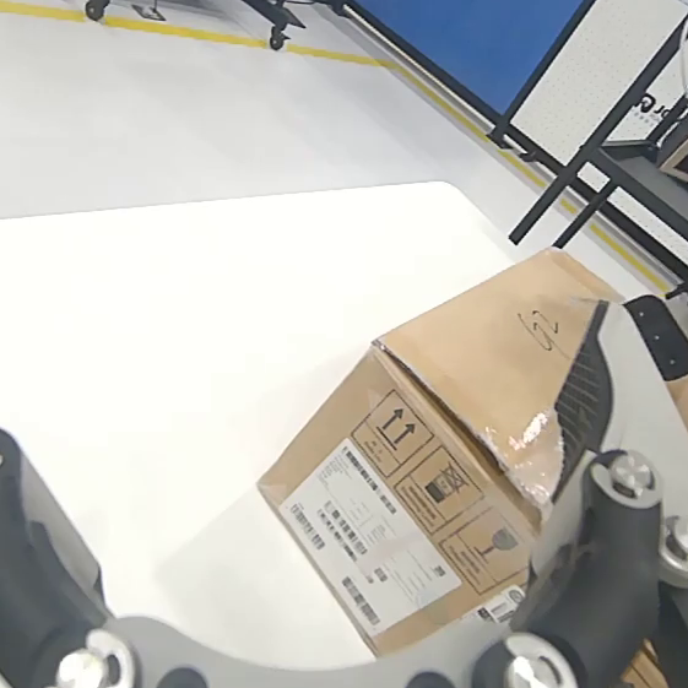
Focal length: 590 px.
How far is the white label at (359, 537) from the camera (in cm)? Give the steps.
True size ~ 9.8 cm
Edge pixels: (312, 475), (416, 611)
Size in pixels = sqrt((416 - 312)**2 + (611 - 475)**2) = 171 px
Distance = focal length * true size / size in pixels = 590 * 9.8 / 171 = 33.8 cm
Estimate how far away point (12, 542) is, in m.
0.068
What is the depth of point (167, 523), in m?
0.367
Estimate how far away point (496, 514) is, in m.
0.289
